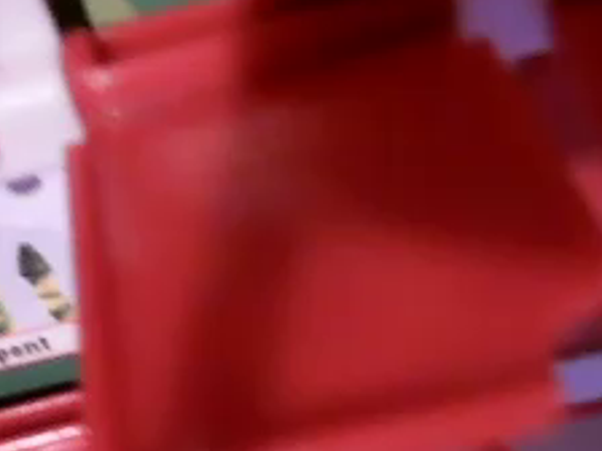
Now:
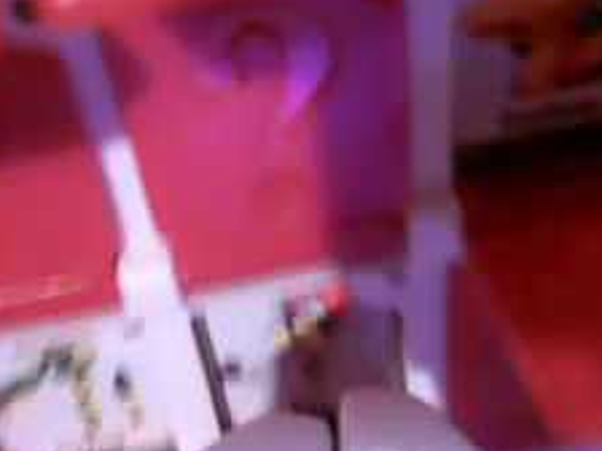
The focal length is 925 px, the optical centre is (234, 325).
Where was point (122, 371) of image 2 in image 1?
[26, 240]
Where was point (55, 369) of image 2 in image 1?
out of view
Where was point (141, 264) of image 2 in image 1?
[14, 80]
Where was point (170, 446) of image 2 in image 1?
hidden
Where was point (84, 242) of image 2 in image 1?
out of view
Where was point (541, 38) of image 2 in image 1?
out of view
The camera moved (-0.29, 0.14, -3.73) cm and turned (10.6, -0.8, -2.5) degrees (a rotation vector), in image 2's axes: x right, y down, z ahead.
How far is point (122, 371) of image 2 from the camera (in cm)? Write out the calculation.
Same point in image 1: (26, 240)
Lens distortion: small
Without the rotation = (26, 240) rotated by (-10.6, 0.8, 2.5) degrees = (40, 403)
Disparity in x = 40 - 122 = -82 px
Pixels from centre = 40 - 234 = -194 px
Depth = (focal length * move right - pixels from centre * move ahead) / disparity = (925 * (-0.29) - (-194) * (-3.73)) / (-82) = (-268.25 - 723.62) / (-82) = -991.87 / (-82) = 12.1 cm
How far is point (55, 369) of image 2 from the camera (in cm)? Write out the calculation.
Same point in image 1: out of view, so can't triangulate
Estimated depth ~ 11.9 cm
